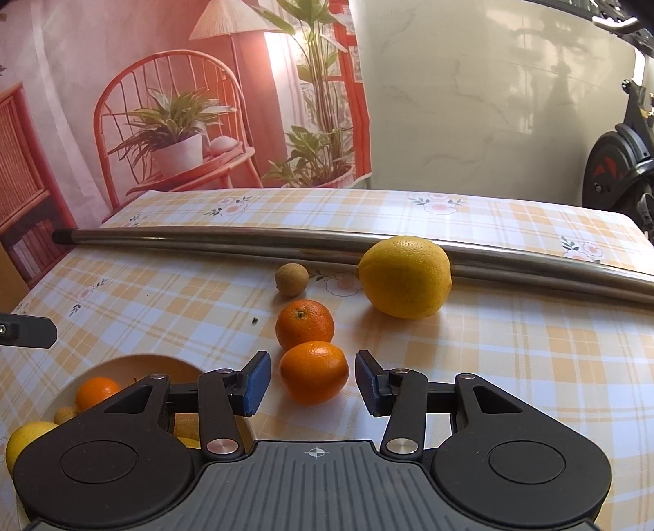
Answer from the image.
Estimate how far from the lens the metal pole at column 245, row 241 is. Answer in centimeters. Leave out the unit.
28.7

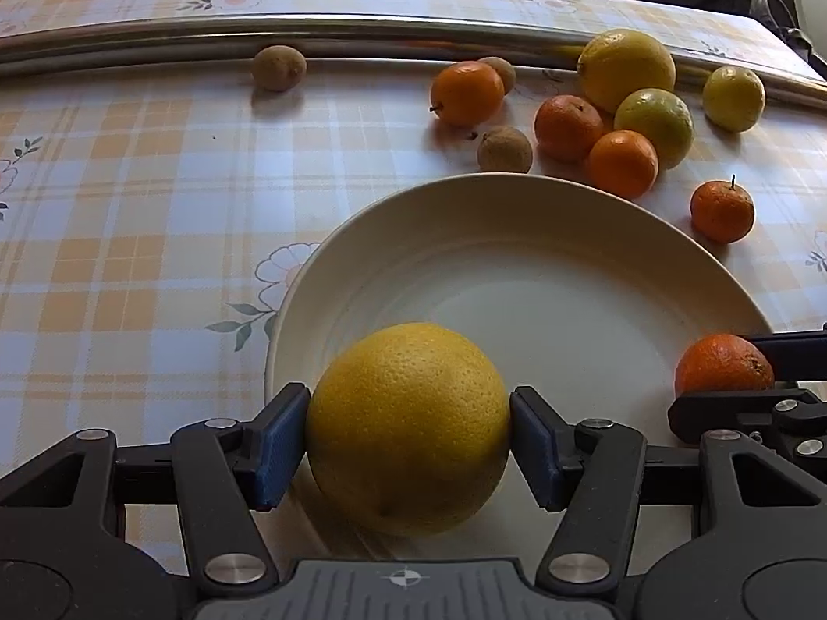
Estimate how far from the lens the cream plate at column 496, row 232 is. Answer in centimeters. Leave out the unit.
24.6

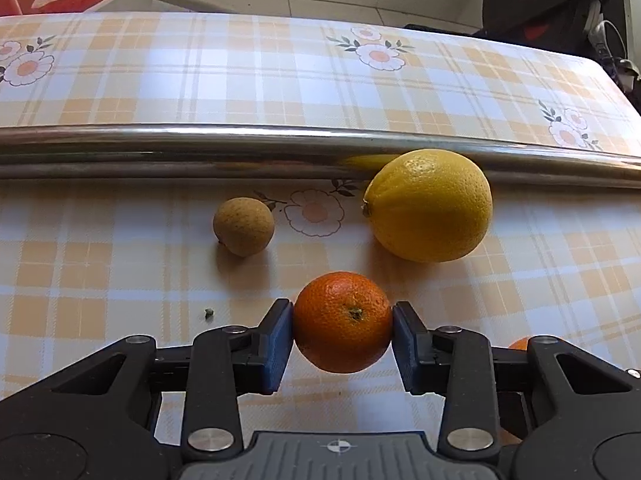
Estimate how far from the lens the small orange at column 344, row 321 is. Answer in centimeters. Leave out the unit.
12.9

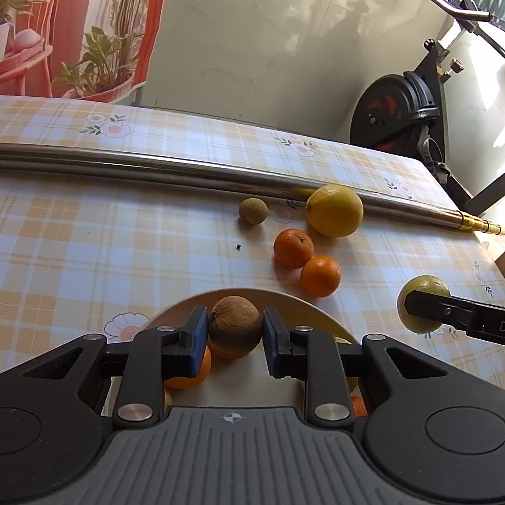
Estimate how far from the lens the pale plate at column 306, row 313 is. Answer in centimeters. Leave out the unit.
25.2

